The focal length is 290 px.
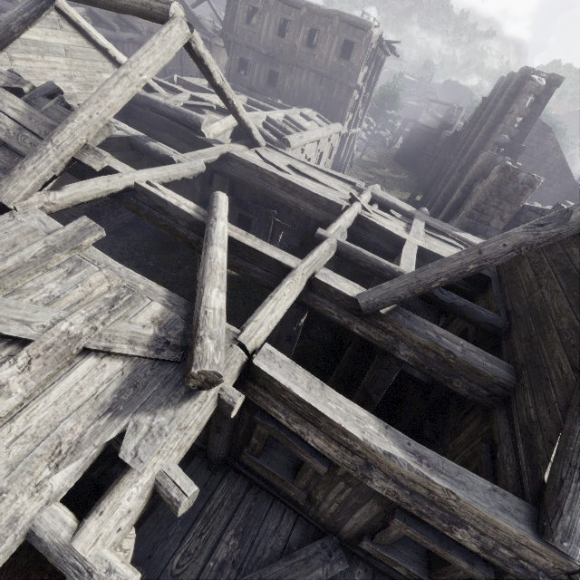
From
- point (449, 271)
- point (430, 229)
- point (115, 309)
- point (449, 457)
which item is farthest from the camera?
point (430, 229)

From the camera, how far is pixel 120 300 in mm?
4023

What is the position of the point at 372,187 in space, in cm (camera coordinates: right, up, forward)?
(311, 386, 1088)

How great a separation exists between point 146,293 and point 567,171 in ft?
109

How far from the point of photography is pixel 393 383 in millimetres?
11664

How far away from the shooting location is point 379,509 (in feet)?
14.1

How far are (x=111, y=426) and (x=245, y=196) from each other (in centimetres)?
1157

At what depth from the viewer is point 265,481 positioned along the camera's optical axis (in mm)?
5496

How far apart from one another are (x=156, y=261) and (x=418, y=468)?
12407mm

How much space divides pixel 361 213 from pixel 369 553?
8.03 m

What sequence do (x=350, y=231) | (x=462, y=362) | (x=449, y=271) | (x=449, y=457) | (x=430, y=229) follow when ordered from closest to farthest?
(x=449, y=271) → (x=462, y=362) → (x=449, y=457) → (x=350, y=231) → (x=430, y=229)

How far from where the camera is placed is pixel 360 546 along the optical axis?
4.82 m

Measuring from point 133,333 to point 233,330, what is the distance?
51.1 inches

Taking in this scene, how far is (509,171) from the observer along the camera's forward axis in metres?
10.0

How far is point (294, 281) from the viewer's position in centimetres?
543

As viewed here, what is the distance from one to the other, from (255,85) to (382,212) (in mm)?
17255

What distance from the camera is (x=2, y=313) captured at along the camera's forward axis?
3.62m

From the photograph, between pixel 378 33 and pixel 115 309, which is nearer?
pixel 115 309

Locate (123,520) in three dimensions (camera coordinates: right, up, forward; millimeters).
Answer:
(-1597, -2215, 2785)

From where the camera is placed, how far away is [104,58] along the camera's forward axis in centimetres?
944

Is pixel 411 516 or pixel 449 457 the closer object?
pixel 411 516

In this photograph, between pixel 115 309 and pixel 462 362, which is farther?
pixel 462 362

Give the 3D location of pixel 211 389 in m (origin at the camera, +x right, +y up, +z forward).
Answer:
(-0.99, -1.25, 3.65)
